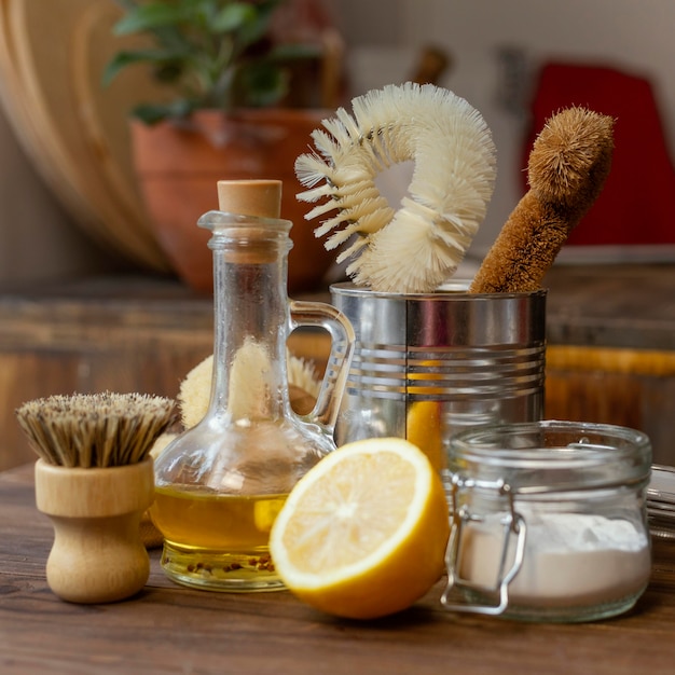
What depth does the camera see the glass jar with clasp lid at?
678 mm
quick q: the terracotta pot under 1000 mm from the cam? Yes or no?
no
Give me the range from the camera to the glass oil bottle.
736 mm
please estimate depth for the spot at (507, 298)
745 mm
